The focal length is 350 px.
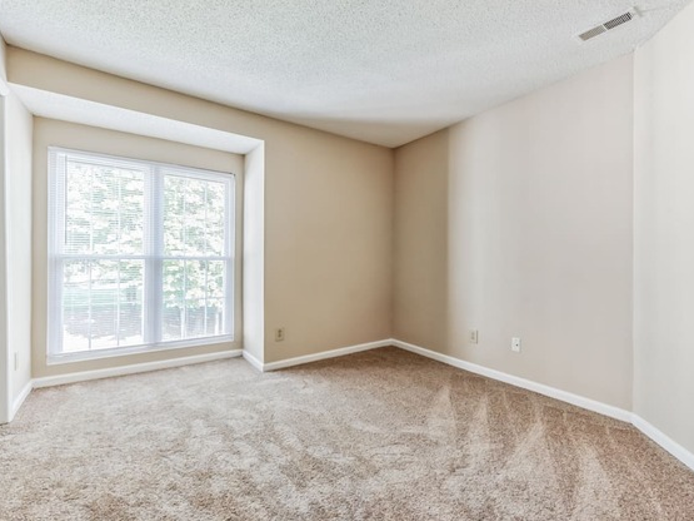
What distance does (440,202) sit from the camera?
375 cm

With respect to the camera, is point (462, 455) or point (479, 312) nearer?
point (462, 455)

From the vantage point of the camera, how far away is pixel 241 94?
3.02 m

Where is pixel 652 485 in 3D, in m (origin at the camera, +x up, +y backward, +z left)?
(-1.09, -1.66, -1.49)

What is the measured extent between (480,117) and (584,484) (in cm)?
295

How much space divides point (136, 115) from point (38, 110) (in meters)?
0.74

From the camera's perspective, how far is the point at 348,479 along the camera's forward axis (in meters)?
1.74

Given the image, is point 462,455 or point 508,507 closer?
point 508,507

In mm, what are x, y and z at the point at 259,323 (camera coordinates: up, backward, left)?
(-641, -3560, 882)

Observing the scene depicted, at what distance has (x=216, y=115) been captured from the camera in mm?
3204

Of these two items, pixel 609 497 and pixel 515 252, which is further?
pixel 515 252

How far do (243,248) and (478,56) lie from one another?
2879 millimetres

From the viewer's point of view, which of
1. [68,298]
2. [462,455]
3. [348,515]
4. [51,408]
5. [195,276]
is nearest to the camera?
[348,515]

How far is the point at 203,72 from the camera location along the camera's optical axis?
8.72ft

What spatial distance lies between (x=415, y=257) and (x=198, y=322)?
2499mm

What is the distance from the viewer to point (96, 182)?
320 centimetres

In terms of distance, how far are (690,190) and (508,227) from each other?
127 cm

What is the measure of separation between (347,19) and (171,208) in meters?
2.48

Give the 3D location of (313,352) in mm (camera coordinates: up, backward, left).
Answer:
(-999, -3799, 361)

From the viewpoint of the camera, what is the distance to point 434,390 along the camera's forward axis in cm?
291

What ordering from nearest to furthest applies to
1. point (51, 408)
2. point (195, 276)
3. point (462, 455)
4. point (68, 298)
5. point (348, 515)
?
point (348, 515)
point (462, 455)
point (51, 408)
point (68, 298)
point (195, 276)

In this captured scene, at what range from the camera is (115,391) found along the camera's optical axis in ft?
9.46

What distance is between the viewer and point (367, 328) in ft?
13.9
